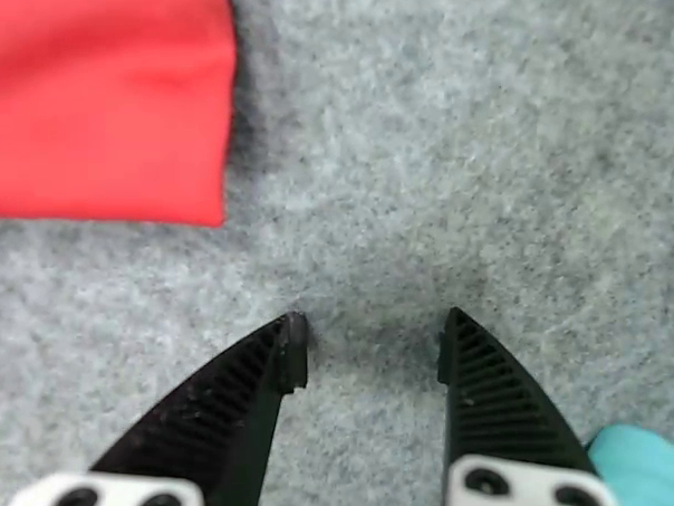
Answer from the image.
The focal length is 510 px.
1. Which is farther away in this picture, the teal shirt located at (x=645, y=468) or the red shirt located at (x=105, y=94)? Use a full sentence.
Of the two, the teal shirt located at (x=645, y=468) and the red shirt located at (x=105, y=94), the farther is the teal shirt.
2. As seen in the photo, which lies farther from the camera: the spot at pixel (x=443, y=106) or the spot at pixel (x=628, y=461)? Use a full sentence.
Of the spot at pixel (x=443, y=106) and the spot at pixel (x=628, y=461), the more distant from the viewpoint is the spot at pixel (x=628, y=461).
3. From the camera's point of view, is the spot at pixel (x=600, y=163) more than 10 cm away? Return a boolean.
true
4. distance camera the spot at pixel (x=431, y=201)
Use a full sentence.
Measured from the camera, the spot at pixel (x=431, y=201) is 13.2 cm away.
